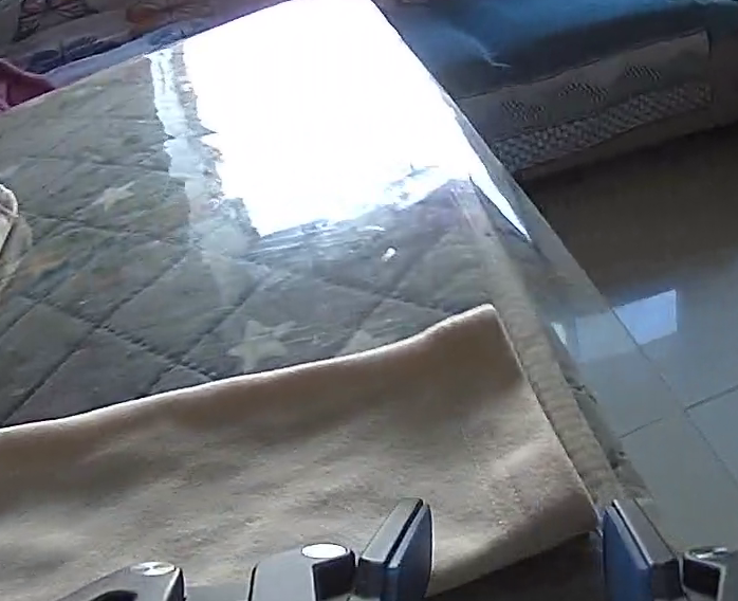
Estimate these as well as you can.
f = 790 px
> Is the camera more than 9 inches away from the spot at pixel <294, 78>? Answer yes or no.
yes
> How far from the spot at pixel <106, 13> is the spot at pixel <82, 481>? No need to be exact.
around 69 inches
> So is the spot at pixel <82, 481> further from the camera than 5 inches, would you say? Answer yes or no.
yes
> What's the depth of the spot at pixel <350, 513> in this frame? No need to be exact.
around 6 inches
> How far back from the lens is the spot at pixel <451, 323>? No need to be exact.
around 7 inches
